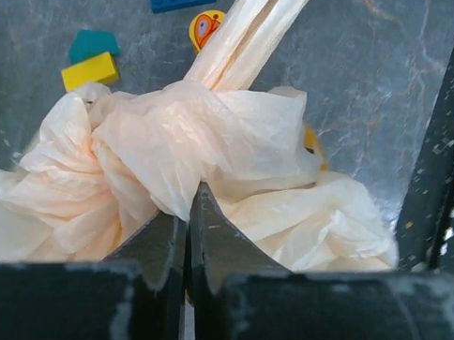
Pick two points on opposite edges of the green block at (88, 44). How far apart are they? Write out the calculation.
True size ~ 4.5 cm
Edge pixels: (69, 48), (114, 39)
Size in the image = sqrt((114 - 69)**2 + (48 - 39)**2) = 46 px
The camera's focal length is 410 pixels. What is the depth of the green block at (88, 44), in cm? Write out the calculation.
Depth = focal length * true size / size in the image = 410 * 4.5 / 46 = 40.1 cm
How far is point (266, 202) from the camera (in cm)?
13.8
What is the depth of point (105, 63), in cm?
38.2
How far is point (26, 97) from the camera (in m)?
0.40
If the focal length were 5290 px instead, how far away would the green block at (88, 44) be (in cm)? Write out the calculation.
Depth = focal length * true size / size in the image = 5290 * 4.5 / 46 = 517.5 cm
